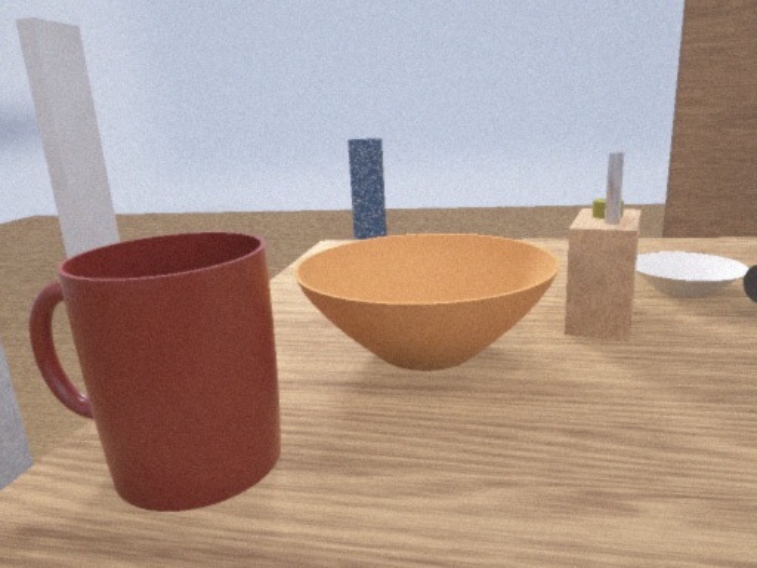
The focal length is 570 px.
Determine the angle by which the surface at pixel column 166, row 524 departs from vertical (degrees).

90°

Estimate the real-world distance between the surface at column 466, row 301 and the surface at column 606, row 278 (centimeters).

14.3 cm

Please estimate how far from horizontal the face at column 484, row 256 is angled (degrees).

57°

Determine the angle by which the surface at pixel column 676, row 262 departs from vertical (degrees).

47°

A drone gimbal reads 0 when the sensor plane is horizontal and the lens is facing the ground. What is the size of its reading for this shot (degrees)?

73°

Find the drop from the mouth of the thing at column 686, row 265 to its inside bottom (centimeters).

1.9 cm

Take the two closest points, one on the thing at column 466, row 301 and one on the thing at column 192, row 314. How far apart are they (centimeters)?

4.2 cm

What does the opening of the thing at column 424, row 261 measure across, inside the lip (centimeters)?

16.9 cm

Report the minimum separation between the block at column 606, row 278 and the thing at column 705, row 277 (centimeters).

2.1 cm

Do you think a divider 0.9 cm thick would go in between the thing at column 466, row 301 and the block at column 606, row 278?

yes

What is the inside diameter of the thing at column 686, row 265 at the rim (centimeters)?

8.8 cm

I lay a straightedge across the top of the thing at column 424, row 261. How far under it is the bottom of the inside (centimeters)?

6.1 cm

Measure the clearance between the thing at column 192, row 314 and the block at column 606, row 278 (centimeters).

21.9 cm

